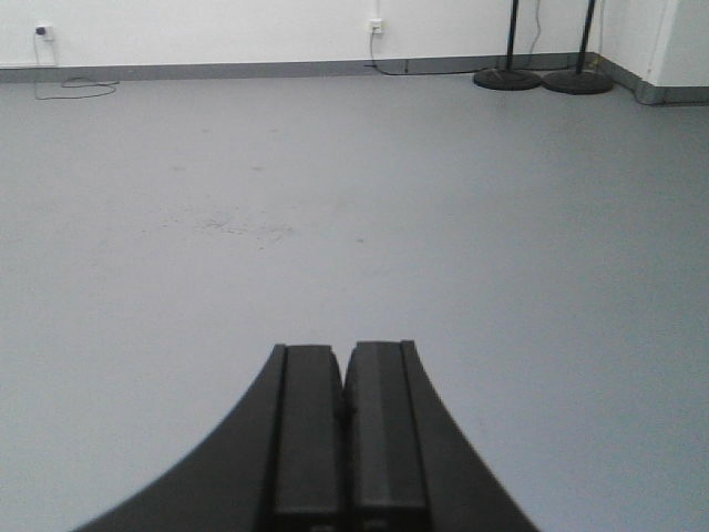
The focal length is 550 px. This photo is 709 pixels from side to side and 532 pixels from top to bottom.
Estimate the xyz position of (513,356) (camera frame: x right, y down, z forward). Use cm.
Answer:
(40.7, 27.0, 132.8)

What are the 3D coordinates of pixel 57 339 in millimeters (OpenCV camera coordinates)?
(-747, 246, 1422)

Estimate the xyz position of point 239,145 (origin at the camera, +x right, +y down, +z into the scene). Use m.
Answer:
(-0.494, -0.464, 2.555)

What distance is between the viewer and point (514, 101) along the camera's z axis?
3.028 m

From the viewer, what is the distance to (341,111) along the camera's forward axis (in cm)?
293.9

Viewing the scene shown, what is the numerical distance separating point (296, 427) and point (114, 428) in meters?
1.220

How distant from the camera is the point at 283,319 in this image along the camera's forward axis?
1.466 meters

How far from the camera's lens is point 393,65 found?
354.6 centimetres

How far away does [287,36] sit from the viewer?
3448mm

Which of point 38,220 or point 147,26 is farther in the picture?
point 147,26

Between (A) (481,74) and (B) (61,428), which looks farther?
(A) (481,74)

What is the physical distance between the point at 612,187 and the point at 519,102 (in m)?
1.078

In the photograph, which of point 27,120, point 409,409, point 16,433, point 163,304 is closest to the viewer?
point 409,409

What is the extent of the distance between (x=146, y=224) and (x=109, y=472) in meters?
1.018

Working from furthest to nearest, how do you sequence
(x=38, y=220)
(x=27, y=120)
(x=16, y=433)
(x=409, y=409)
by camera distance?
1. (x=27, y=120)
2. (x=38, y=220)
3. (x=16, y=433)
4. (x=409, y=409)

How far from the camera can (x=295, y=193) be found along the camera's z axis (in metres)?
2.114

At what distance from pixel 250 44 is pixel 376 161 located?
1609mm

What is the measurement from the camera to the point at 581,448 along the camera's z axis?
3.617 feet

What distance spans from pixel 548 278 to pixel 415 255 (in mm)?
394

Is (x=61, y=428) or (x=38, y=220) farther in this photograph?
(x=38, y=220)

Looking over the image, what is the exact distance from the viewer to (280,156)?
7.956 feet

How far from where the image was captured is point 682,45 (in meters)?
2.751

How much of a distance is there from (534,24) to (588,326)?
261.7cm
